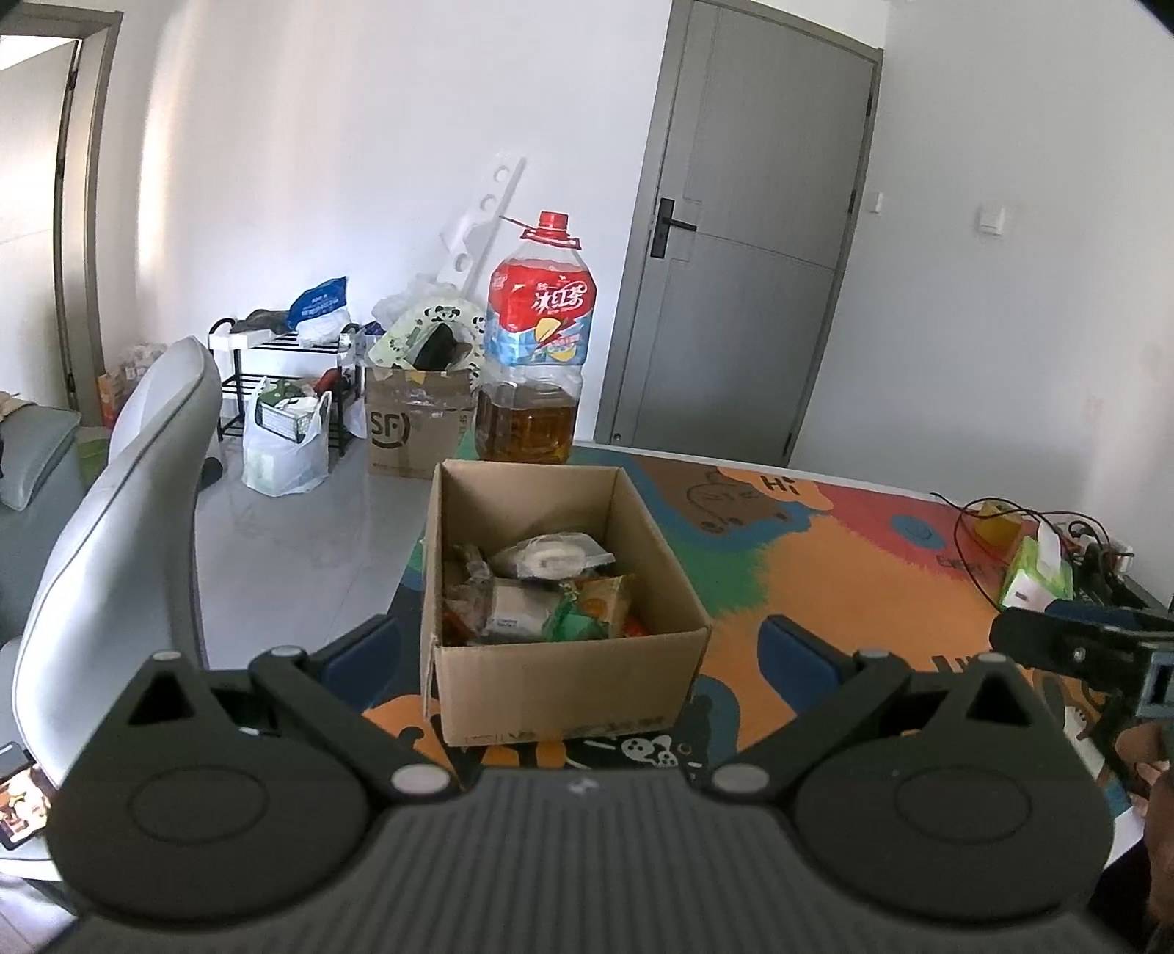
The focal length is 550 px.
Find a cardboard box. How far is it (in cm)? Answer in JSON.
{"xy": [609, 687], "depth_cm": 28.9}
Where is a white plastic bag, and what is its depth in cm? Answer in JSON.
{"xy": [279, 468], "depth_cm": 168.8}
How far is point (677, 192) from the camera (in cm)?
176.9
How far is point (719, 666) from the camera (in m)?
0.410
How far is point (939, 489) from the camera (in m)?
1.306
